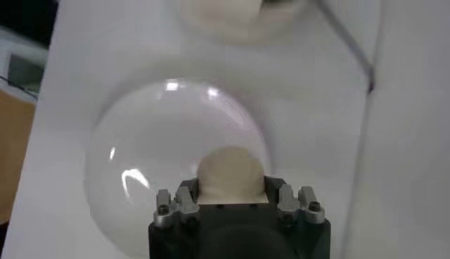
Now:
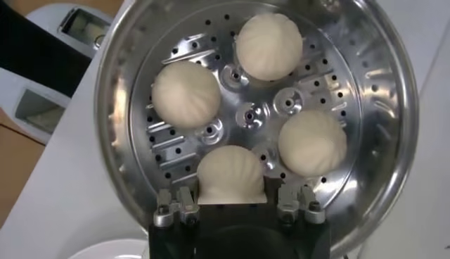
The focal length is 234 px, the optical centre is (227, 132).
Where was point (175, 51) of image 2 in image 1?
out of view
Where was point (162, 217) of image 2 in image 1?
on the gripper
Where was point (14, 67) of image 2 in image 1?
out of view
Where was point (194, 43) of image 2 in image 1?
out of view
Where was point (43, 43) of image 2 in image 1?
out of view
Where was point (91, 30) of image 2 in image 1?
out of view
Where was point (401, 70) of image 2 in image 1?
out of view
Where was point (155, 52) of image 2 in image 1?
out of view
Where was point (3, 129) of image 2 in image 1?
out of view
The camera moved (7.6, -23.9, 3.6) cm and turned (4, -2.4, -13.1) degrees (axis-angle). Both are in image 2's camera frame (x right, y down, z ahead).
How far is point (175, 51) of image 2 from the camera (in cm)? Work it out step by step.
Match in image 1: out of view, so can't triangulate
Estimated depth ≈ 28.2 cm
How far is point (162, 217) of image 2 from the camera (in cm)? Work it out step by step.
Match in image 1: it moves with the camera, so can't triangulate
Estimated depth ≈ 13.9 cm
